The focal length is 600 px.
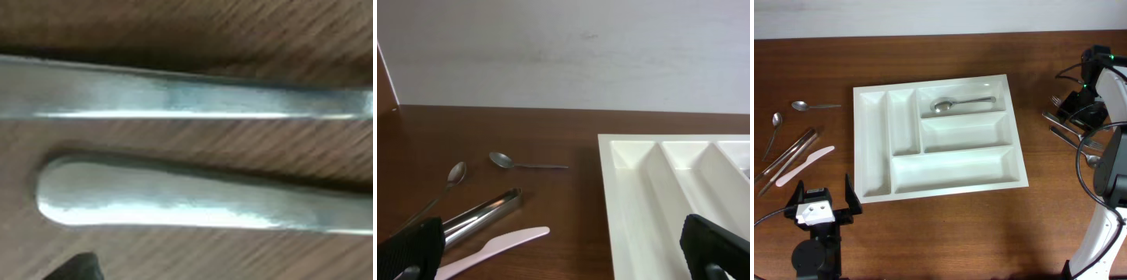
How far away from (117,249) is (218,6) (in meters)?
0.066

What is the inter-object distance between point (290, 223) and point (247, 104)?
0.034 m

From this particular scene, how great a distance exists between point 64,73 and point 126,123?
0.017 m

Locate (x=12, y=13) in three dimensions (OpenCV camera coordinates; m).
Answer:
(-0.033, -0.025, 0.122)

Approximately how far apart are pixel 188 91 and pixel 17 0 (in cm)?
3.8

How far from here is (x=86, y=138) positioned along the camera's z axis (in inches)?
5.36

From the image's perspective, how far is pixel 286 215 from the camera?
143mm

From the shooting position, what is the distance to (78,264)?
0.305 feet

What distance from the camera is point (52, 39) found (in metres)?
0.124

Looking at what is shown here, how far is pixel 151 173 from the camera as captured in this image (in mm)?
140

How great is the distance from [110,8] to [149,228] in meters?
0.055

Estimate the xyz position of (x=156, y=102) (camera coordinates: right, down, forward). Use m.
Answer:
(-0.006, -0.008, 0.130)

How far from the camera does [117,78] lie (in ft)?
0.418

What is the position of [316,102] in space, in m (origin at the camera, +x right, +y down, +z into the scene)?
(0.028, -0.008, 0.127)

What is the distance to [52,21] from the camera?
0.122 m

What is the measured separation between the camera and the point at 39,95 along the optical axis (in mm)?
131

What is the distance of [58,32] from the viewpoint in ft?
0.405
